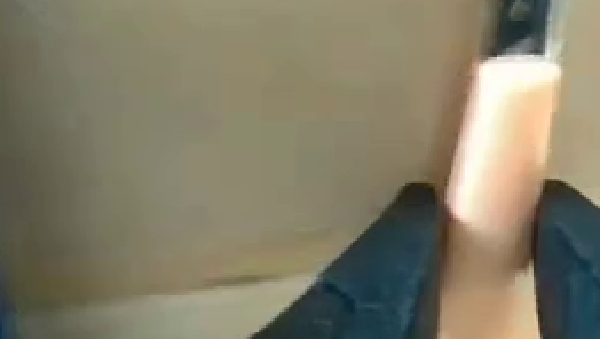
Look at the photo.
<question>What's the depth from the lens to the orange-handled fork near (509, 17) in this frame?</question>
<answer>Estimated at 9.0 cm.</answer>
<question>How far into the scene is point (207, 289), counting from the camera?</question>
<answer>I'd estimate 11.2 cm.</answer>
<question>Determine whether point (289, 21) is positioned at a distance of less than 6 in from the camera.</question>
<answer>yep</answer>
